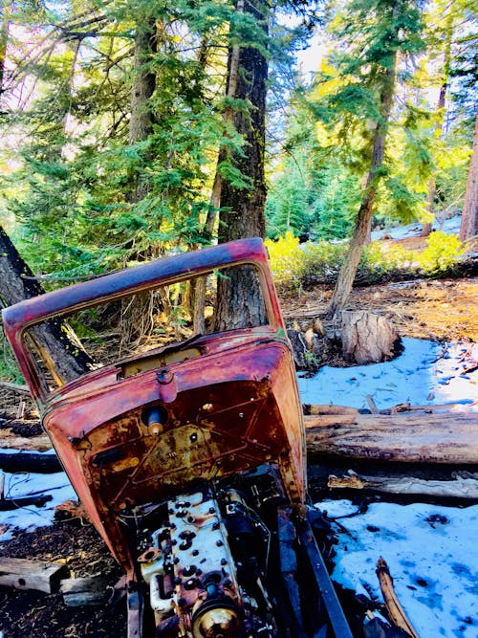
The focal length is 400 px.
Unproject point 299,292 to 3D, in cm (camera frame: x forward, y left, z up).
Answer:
(1088, -165, 73)

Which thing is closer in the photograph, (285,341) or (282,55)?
(285,341)

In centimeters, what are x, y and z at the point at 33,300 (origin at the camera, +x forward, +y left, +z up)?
(251, 129, 11)

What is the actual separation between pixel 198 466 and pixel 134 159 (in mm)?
4352

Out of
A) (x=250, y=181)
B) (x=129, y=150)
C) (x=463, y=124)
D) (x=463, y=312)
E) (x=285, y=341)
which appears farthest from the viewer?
(x=463, y=124)

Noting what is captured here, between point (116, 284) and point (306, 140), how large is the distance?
6.45m

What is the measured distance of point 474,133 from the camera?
14.4m

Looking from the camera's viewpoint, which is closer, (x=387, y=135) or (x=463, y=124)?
(x=387, y=135)

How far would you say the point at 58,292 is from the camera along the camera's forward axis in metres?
2.53

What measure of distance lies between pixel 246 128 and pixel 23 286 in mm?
4398

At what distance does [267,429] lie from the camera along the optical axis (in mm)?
2217

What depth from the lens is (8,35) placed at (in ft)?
18.9

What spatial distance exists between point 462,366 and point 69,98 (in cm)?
801

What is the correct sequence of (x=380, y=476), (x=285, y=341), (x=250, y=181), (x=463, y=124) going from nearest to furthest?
(x=285, y=341), (x=380, y=476), (x=250, y=181), (x=463, y=124)

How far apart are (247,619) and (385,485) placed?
225 centimetres

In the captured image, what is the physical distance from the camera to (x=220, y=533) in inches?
77.7

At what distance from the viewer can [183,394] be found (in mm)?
2035

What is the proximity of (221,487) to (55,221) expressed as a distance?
4635 millimetres

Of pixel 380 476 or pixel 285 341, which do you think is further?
pixel 380 476

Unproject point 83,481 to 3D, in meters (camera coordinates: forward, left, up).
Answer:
(2.09, 0.81, -0.85)

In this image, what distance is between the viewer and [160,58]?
5621 millimetres

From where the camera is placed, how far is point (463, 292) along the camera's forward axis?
30.2 feet

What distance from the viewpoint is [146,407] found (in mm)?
2004
